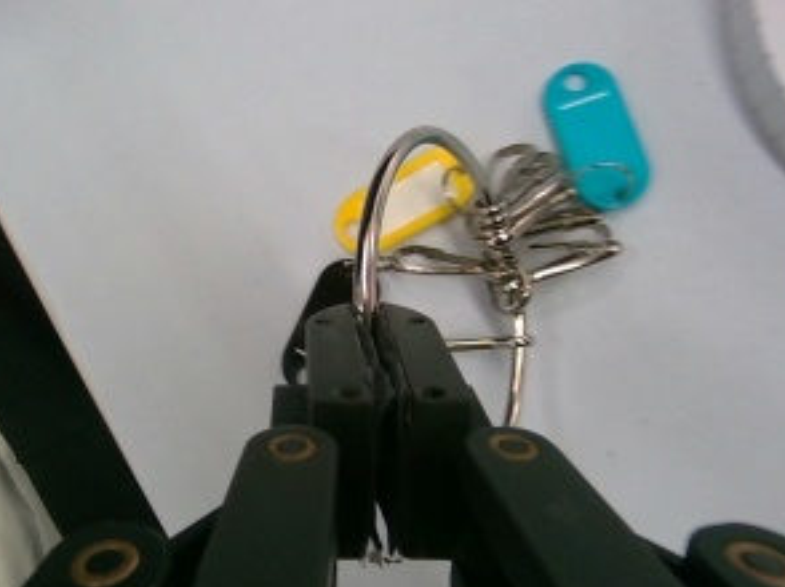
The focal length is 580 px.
[request] Suppose you tipped the photo onto its side so its top edge faced right. Which of the yellow key tag seen at (417, 206) or the teal tag seen at (586, 113) would sit nearer the right edge?
[reply] the teal tag
[request] If the photo were flipped horizontally, which side would the teal tag seen at (586, 113) be on, right or left?
[reply] left
[request] If the teal tag seen at (586, 113) were mistakenly moved to exactly where the yellow key tag seen at (417, 206) is, would it shift to the right or left?
[reply] left
